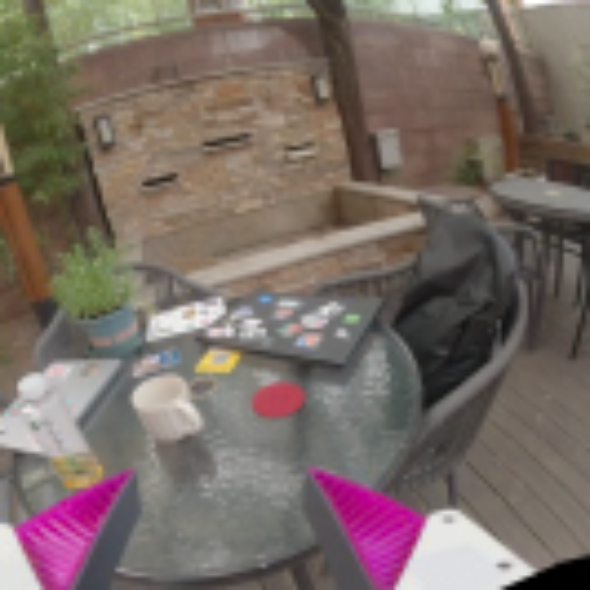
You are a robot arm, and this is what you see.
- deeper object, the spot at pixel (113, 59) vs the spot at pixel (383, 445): the spot at pixel (113, 59)
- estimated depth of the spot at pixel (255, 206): 3.75 m
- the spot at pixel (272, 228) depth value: 3.90 m
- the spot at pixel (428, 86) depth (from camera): 3.93 m
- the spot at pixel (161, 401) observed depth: 0.62 m
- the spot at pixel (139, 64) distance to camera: 2.83 m
